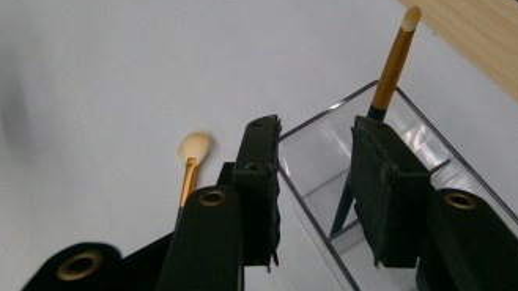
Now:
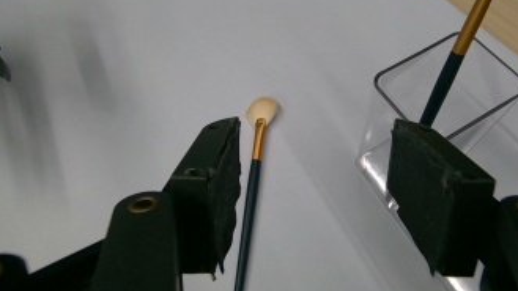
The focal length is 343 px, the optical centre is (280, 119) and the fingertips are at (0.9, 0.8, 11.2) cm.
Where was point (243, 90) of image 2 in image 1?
[173, 132]
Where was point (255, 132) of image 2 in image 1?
[185, 174]
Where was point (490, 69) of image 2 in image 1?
[413, 128]
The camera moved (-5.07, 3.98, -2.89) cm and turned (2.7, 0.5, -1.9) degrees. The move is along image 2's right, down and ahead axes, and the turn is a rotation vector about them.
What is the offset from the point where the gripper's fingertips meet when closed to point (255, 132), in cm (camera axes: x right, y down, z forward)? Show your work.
In image 1: (185, 174)
Lens distortion: small
Corrected for the turn = (185, 174) rotated by (-2.7, -0.5, 1.9) degrees = (179, 188)
Shift in x = 179 - 255 = -76 px
Pixels from centre = 179 - 280 = -101 px
Depth = (focal length * move right - pixels from centre * move ahead) / shift = (343 * (-5.07) - (-101) * (-2.89)) / (-76) = (-1739.01 - 291.89) / (-76) = -2030.9 / (-76) = 26.7 cm
Right of the camera = (x - centre x) * depth / focal length = (255 - 280) * 26.7 / 343 = -1.9 cm
Down from the camera = (y - centre y) * depth / focal length = (132 - 119) * 26.7 / 343 = 1.0 cm
From the fingertips = (right, down, depth) - fingertips = (-1.9, 1.0, 26.7) - (0.9, 0.8, 11.2) = (-2.8, 0.2, 15.5) cm
Would closing now pinch that exact spot? no
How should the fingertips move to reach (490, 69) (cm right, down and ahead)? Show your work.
In image 1: (413, 128)
Lens distortion: small
Corrected for the turn = (413, 128) rotated by (-2.7, -0.5, 1.9) degrees = (409, 149)
Shift in x = 409 - 490 = -81 px
Pixels from centre = 409 - 280 = 129 px
Depth = (focal length * move right - pixels from centre * move ahead) / shift = (343 * (-5.07) - 129 * (-2.89)) / (-81) = (-1739.01 - (-372.81)) / (-81) = -1366.2 / (-81) = 16.9 cm
Right of the camera = (x - centre x) * depth / focal length = (490 - 280) * 16.9 / 343 = 10.3 cm
Down from the camera = (y - centre y) * depth / focal length = (69 - 119) * 16.9 / 343 = -2.5 cm
From the fingertips = (right, down, depth) - fingertips = (10.3, -2.5, 16.9) - (0.9, 0.8, 11.2) = (9.4, -3.3, 5.7) cm
Would closing now pinch that exact spot? no
